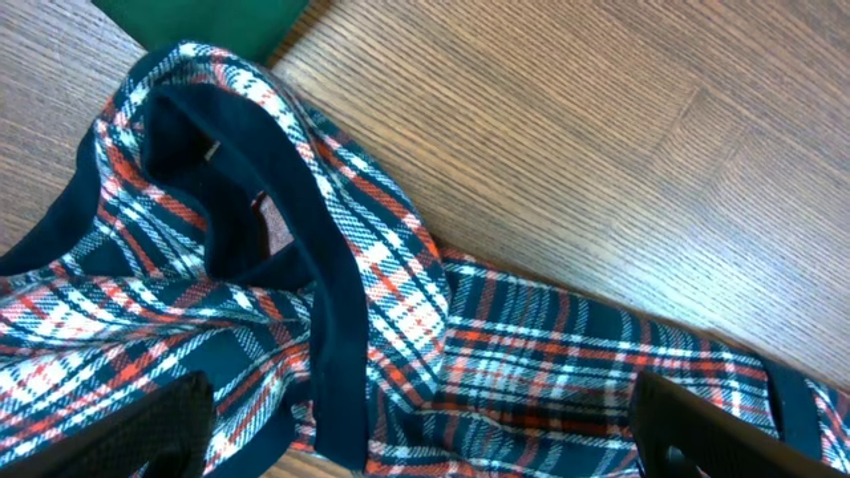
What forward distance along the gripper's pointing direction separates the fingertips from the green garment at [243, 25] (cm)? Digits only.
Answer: 9.7
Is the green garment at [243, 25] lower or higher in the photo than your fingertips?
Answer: higher
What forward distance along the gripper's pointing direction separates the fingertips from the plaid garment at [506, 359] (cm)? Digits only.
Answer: 8.8
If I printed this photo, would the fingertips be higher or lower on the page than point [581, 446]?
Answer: higher
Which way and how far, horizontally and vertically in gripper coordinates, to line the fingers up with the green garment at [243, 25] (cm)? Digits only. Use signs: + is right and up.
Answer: (-6.3, 7.4)
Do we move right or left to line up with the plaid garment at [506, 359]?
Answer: right
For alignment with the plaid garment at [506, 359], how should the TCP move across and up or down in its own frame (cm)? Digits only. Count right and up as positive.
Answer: (3.9, -6.9)
